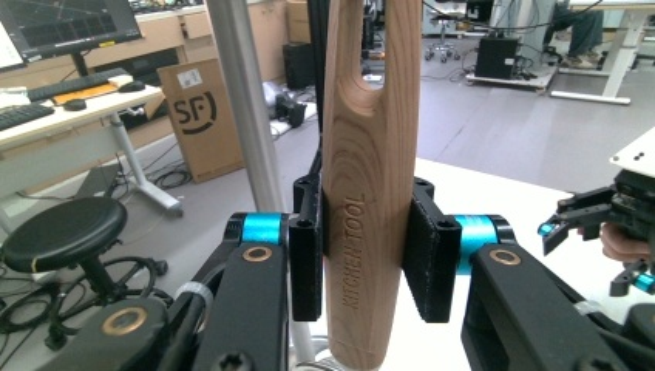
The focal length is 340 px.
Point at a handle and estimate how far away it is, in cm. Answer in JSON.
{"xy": [363, 232], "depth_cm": 9.3}
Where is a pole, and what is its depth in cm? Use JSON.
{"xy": [243, 108], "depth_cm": 17.6}
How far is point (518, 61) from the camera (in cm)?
286.5
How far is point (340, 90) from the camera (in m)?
0.084
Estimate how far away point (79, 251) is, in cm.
91.6
